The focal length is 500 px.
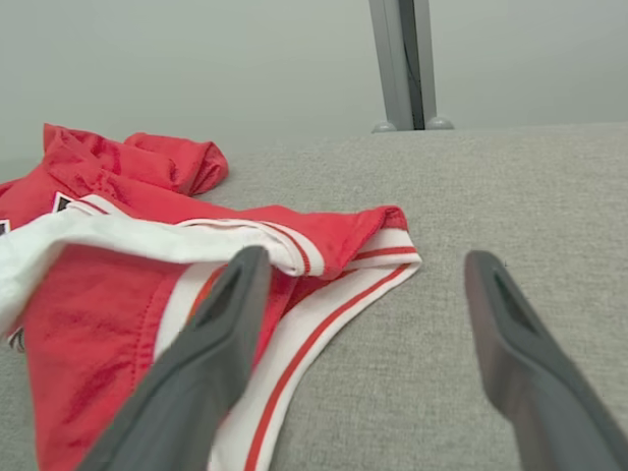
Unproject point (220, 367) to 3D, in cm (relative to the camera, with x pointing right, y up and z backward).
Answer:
(-1.5, -2.2, -8.3)

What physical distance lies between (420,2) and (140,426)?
0.64 metres

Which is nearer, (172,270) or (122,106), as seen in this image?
(172,270)

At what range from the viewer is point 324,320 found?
0.730 feet

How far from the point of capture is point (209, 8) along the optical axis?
2.232 feet

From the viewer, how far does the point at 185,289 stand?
203mm

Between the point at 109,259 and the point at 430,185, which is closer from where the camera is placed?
the point at 109,259

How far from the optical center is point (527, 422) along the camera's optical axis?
7.1 cm

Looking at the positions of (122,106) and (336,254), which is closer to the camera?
(336,254)

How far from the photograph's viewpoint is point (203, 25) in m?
0.70

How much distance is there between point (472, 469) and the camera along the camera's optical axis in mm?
155

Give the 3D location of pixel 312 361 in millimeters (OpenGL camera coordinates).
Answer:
(0, -52, -207)

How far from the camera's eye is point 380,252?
0.24m

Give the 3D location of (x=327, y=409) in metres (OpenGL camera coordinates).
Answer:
(0.005, -0.065, -0.187)

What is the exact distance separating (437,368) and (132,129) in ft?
2.49

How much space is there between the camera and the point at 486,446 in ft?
0.52

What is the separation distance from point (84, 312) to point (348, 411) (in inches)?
4.09

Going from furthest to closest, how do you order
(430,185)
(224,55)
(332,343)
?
(224,55) → (430,185) → (332,343)

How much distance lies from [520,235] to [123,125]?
0.74 metres

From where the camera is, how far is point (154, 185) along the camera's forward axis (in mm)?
335

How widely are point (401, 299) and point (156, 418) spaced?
16.5 centimetres

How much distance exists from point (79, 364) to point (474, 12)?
1.919 ft

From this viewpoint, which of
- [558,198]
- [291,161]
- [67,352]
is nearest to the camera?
[67,352]
